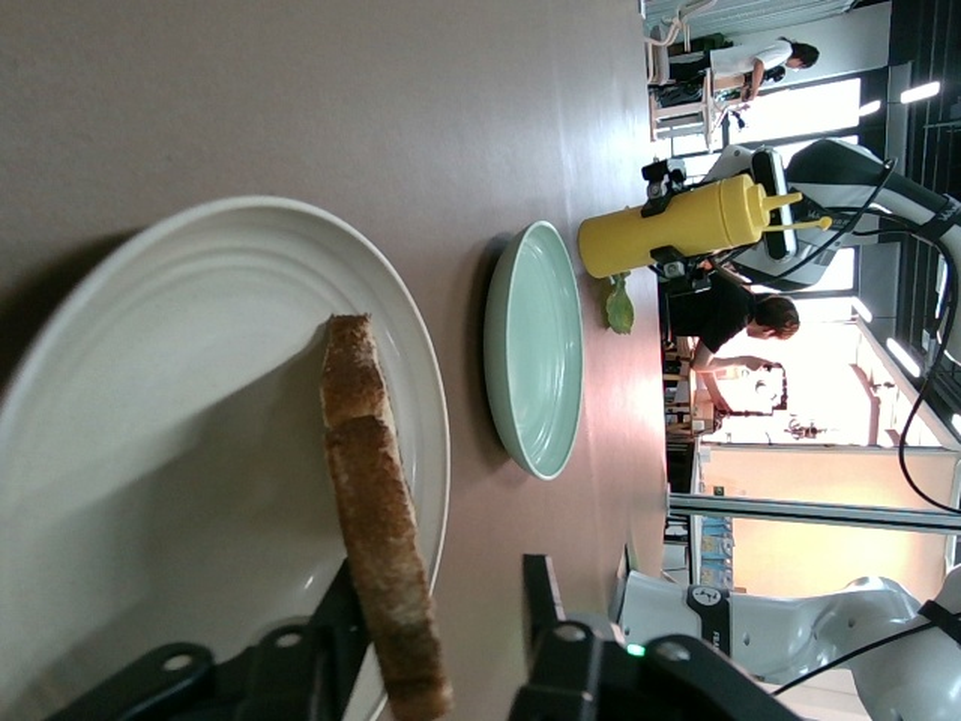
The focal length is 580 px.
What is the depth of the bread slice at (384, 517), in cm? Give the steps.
True size ≈ 1.7 cm
Edge pixels: (341, 527), (413, 512)
Apparent size = √((413 - 341)² + (527 - 512)²) = 74 px
Depth = focal length · true size / apparent size = 580 · 1.7 / 74 = 13.3 cm
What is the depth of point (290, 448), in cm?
21.9
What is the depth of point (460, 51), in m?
0.383
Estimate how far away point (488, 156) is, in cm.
42.8
